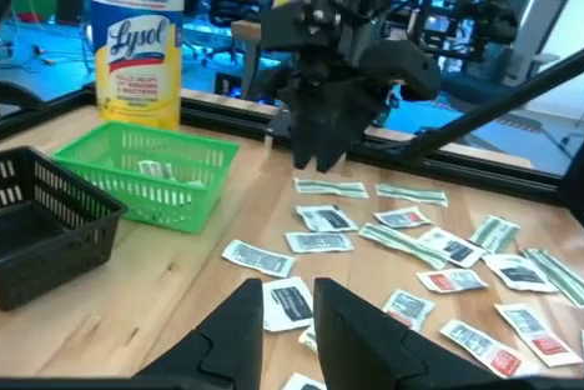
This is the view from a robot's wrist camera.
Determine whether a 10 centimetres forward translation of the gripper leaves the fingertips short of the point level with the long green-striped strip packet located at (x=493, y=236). yes
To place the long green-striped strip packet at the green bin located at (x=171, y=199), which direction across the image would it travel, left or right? left
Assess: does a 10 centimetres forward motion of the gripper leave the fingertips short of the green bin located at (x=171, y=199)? yes
